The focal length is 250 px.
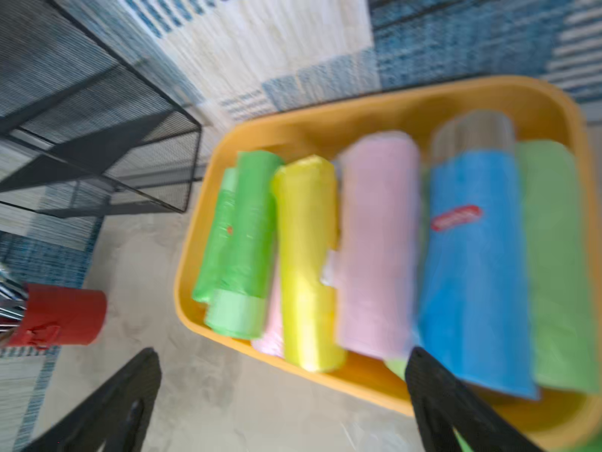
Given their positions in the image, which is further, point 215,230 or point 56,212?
point 56,212

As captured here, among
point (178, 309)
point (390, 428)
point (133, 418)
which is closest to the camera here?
point (133, 418)

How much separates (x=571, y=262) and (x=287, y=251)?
17.1 cm

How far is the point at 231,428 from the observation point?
295mm

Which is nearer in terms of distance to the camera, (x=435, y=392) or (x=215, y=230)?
(x=435, y=392)

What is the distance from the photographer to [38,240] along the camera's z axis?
0.491 meters

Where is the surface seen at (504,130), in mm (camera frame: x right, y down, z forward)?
(124, -54, 166)

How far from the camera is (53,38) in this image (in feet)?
0.886

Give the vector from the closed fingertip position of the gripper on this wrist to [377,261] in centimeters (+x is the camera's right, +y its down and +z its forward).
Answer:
(5.4, -2.9, 6.7)

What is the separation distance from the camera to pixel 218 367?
32.6cm

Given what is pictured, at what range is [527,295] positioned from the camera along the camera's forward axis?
151 millimetres

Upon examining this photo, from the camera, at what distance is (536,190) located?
0.563 ft

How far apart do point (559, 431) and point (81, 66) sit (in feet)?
1.764

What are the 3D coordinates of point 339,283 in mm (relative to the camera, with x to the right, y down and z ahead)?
(25, 36, 176)

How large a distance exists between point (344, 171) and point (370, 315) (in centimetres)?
10.1

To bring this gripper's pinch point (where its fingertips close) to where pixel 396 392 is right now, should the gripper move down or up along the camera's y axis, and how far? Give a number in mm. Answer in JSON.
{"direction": "down", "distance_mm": 61}

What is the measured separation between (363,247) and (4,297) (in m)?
0.539

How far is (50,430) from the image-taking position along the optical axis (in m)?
0.057

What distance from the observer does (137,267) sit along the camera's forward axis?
0.450 m

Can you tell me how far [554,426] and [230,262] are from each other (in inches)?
8.73

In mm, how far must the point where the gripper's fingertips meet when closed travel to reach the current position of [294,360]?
92

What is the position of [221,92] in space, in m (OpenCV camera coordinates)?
(-0.104, -0.162, 0.321)

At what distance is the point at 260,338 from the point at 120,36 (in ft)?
1.090

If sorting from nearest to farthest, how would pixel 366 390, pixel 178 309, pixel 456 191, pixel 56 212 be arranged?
pixel 456 191
pixel 366 390
pixel 178 309
pixel 56 212

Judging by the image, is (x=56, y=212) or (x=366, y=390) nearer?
(x=366, y=390)

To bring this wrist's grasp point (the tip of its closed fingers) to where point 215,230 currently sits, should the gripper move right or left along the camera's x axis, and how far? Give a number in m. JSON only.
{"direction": "left", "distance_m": 0.091}

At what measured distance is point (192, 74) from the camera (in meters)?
0.301
